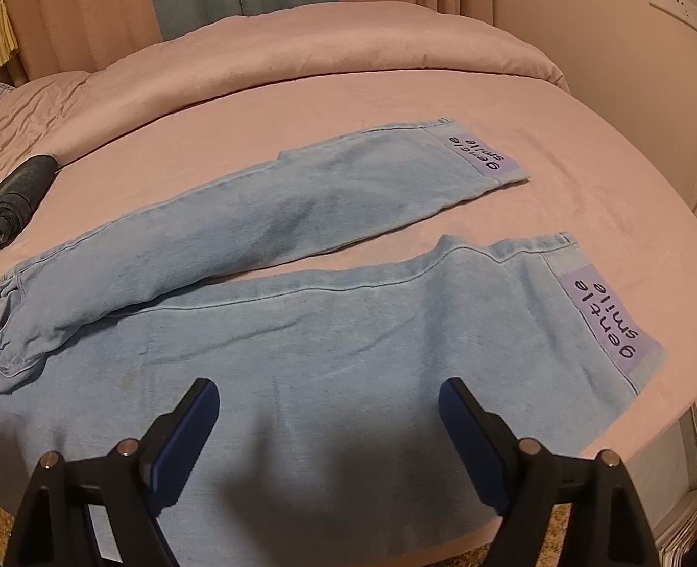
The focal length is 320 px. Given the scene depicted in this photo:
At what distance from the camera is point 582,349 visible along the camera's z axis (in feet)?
0.507

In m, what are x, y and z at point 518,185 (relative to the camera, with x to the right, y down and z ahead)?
(0.156, -0.091, 0.251)

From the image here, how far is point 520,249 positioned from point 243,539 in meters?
0.245

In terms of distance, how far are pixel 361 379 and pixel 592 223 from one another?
0.247 m

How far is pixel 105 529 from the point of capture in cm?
9.5

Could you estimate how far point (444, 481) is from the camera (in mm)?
122

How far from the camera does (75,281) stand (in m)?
0.199

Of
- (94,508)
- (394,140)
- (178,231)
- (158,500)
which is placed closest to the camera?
(158,500)

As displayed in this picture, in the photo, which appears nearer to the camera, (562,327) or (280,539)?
(280,539)

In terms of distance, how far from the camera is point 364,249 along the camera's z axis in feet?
0.697

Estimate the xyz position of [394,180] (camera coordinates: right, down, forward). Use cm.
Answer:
(3.7, -8.2, 24.2)

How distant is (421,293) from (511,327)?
59mm

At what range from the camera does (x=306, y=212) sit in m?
0.202

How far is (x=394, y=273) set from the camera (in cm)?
19.5

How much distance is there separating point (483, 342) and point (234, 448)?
145 millimetres

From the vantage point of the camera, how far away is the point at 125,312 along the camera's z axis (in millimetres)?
183

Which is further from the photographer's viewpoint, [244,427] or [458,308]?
[458,308]

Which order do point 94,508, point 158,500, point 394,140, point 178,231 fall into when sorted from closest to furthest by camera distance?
point 158,500
point 94,508
point 178,231
point 394,140

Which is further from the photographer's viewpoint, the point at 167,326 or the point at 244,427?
the point at 167,326

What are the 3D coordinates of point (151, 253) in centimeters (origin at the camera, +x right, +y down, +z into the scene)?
(-13.4, -2.2, 18.6)

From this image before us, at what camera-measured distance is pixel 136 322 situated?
177mm

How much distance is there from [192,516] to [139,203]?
319 mm

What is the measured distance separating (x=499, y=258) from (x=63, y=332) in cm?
32.0
